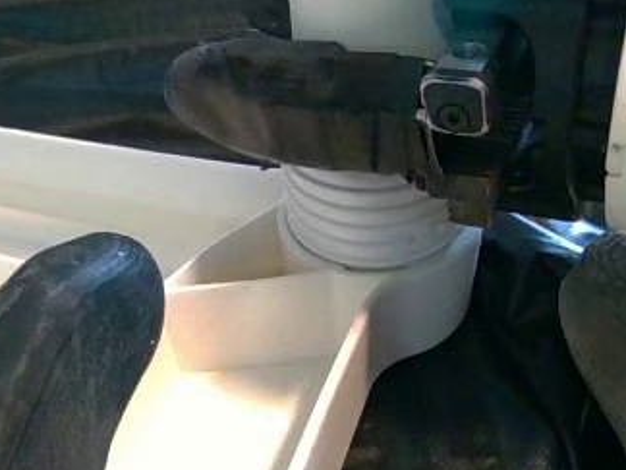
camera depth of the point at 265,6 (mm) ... 185
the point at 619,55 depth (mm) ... 138
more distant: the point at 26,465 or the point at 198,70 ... point at 198,70
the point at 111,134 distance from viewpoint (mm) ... 296
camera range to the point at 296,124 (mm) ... 163
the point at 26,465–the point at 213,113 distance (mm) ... 118
